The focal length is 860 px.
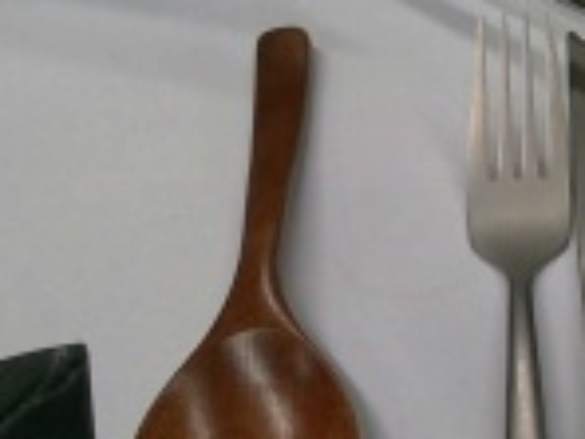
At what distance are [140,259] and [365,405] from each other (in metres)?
0.07

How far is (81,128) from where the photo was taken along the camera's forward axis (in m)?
0.25

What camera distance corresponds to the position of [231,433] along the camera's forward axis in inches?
5.90

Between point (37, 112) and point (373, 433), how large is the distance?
6.06 inches

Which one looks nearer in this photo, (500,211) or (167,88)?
(500,211)

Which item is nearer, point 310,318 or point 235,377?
point 235,377

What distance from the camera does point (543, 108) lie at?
217 millimetres

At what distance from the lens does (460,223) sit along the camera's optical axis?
0.19 m

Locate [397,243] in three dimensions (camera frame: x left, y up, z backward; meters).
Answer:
(-0.024, -0.005, -0.193)

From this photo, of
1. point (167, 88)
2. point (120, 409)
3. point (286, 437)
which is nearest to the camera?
point (286, 437)

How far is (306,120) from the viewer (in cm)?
23.4

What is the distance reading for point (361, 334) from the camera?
0.18 meters

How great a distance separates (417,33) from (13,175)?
119 mm

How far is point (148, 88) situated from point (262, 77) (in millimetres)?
39

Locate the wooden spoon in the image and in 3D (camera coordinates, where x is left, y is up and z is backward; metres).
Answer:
(239, 433), at (0.009, -0.037, -0.150)

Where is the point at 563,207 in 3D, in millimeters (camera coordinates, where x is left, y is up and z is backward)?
(-61, 3, -188)

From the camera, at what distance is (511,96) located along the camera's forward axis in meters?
0.22

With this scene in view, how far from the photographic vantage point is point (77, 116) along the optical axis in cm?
25.8
